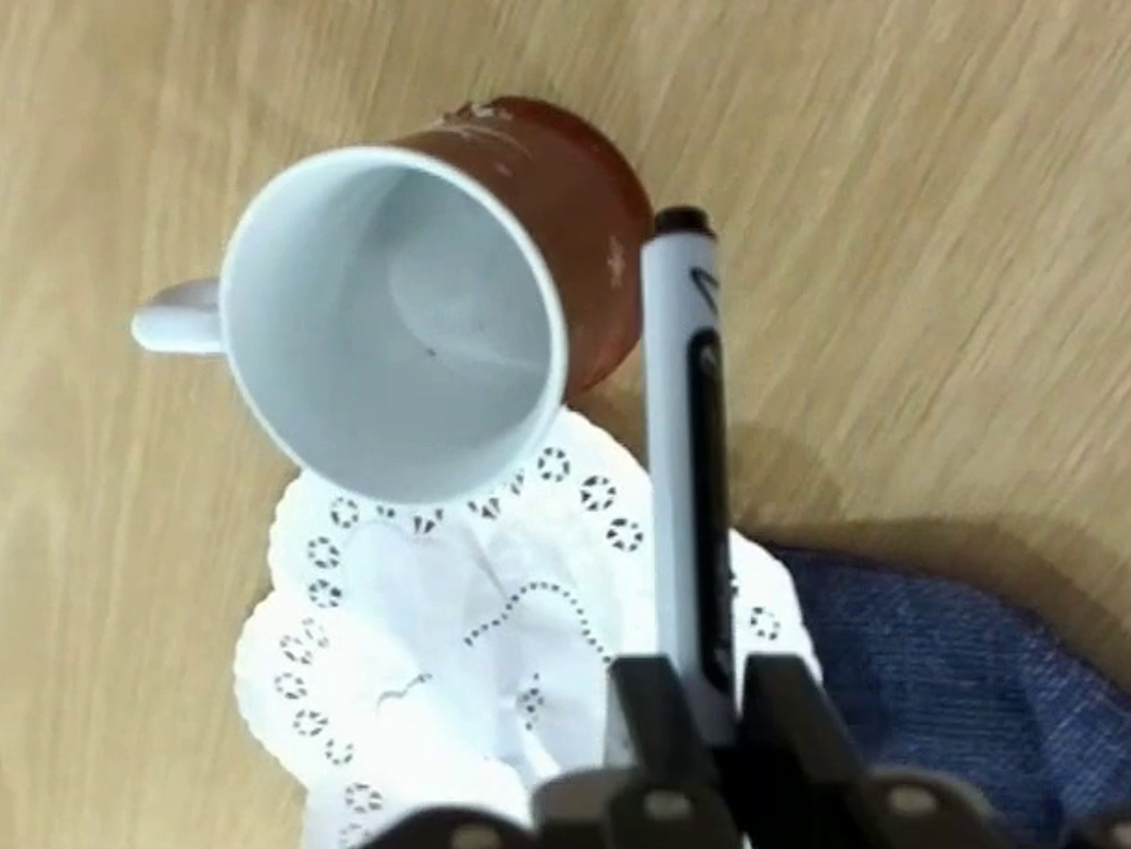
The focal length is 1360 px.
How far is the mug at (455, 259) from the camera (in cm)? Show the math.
Physical span ≈ 12.4 cm
Opposite edges: (275, 440), (588, 126)
Span in pixels = sqrt((588 - 275)^2 + (440 - 126)^2) = 443 px
Distance from the camera = focal length * physical span / span in pixels = 1360 * 12.4 / 443 = 38.1 cm
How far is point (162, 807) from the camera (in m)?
0.57
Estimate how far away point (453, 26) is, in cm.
38.8
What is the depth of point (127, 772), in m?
0.57
